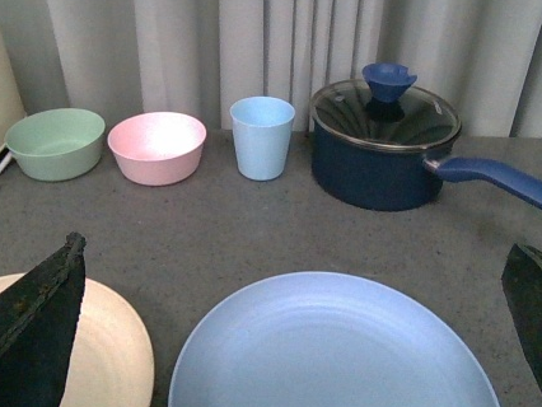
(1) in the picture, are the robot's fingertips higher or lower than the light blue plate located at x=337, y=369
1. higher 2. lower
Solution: 1
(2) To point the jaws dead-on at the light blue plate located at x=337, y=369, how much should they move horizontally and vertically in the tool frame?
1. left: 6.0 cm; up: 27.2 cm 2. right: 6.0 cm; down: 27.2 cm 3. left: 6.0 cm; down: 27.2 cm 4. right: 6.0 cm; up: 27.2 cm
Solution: 2
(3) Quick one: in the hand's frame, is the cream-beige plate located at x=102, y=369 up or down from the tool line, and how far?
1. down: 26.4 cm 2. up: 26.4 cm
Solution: 1
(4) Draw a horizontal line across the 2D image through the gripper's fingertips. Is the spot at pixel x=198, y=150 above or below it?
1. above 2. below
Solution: 1
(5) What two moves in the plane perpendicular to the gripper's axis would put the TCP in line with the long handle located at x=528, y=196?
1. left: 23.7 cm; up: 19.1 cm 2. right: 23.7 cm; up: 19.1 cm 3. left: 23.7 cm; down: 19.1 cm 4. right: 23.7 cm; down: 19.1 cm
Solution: 4
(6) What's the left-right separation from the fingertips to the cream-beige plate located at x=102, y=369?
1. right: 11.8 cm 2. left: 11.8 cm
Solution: 2
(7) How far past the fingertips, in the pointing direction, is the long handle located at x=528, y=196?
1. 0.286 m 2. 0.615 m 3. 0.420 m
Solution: 1
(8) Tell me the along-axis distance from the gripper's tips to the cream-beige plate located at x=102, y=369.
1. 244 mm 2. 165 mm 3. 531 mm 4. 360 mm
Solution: 2
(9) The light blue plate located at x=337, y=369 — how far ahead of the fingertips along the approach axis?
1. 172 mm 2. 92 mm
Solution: 1
